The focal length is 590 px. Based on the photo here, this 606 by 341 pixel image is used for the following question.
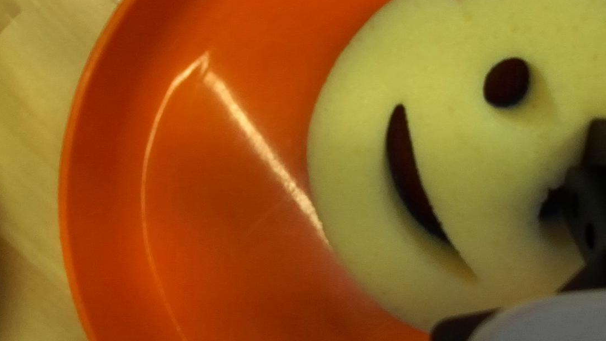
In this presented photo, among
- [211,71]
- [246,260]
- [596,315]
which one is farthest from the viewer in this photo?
[246,260]

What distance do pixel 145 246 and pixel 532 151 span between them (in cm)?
13.6

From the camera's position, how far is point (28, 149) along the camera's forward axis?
217 millimetres

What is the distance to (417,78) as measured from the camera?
0.505ft

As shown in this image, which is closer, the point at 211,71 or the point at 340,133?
the point at 340,133

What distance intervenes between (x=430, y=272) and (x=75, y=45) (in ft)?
0.438

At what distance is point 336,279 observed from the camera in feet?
0.690

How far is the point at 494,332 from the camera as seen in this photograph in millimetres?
74

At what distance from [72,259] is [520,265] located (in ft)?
0.453

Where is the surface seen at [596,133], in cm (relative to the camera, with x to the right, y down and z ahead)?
(7.3, -0.9, 13.9)

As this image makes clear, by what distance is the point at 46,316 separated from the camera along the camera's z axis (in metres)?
0.238

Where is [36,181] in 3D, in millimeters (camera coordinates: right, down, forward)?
(-90, 4, 220)

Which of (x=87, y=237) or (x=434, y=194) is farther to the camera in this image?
(x=87, y=237)

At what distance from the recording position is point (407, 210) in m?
0.171

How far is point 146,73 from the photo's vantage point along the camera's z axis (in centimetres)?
19.0

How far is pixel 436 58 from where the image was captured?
0.152 m

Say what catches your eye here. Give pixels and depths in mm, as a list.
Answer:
- sponge [455,55]: 150 mm

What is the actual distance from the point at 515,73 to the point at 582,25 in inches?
0.86
